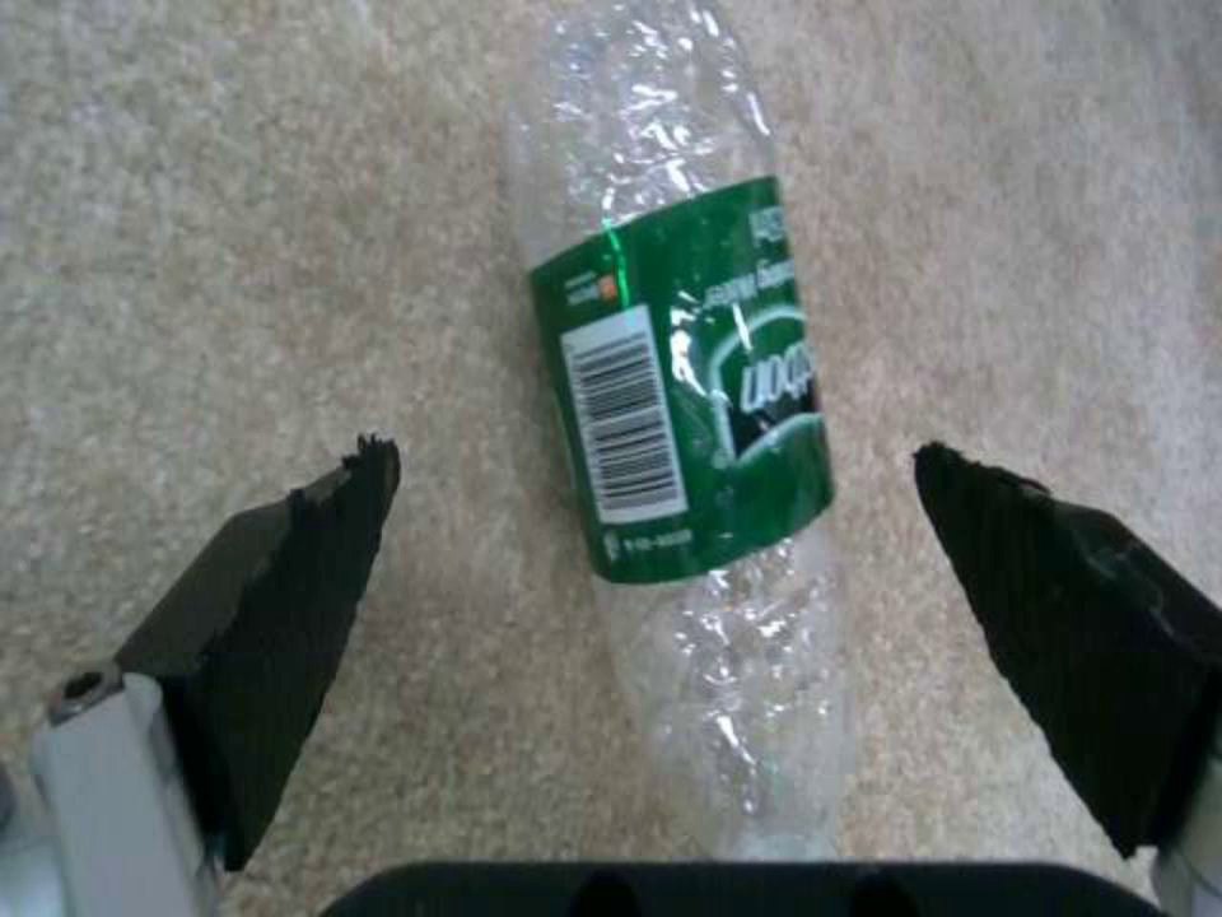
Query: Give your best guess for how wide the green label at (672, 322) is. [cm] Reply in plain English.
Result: The physical width of the green label at (672, 322) comes out to 5.4 cm.
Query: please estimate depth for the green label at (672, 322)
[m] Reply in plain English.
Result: The green label at (672, 322) lies at roughly 0.119 m from the camera.
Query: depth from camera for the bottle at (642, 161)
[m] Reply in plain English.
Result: In camera coordinates, the bottle at (642, 161) has a depth of 0.121 m.
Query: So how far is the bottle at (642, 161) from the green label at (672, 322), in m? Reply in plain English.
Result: The straight-line distance between the bottle at (642, 161) and the green label at (672, 322) is 0.025 m.
